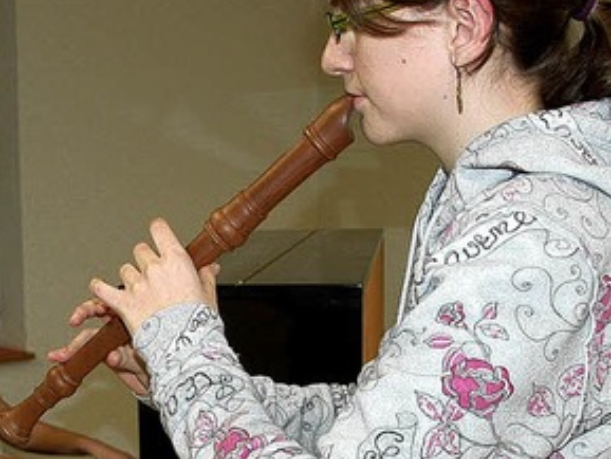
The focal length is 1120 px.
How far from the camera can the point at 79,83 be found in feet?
13.9

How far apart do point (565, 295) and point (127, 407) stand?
3.77 meters

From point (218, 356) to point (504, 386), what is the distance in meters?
0.21

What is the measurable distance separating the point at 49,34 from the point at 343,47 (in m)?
3.41

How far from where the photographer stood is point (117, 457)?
2470 mm

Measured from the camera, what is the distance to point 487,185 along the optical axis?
2.80ft

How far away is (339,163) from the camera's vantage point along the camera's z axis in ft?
16.5

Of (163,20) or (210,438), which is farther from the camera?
(163,20)

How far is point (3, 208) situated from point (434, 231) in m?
3.50

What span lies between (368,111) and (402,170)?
12.6ft

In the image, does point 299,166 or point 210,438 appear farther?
point 299,166

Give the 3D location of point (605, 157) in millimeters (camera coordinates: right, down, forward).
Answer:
(216, -51, 841)

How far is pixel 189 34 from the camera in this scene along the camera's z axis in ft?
15.0

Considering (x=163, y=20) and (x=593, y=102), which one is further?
(x=163, y=20)

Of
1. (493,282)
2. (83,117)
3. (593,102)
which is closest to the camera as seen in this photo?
(493,282)

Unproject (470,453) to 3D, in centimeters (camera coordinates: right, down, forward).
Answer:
(10, 14, 71)

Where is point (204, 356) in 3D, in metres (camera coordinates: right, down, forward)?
(-0.07, 0.09, 0.81)

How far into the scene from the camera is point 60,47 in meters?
4.17

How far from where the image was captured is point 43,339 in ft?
13.6

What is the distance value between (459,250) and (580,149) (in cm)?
14

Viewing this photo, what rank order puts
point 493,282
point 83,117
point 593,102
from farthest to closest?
point 83,117 > point 593,102 > point 493,282

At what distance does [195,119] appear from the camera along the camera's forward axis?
15.1 feet

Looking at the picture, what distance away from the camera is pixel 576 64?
90 centimetres
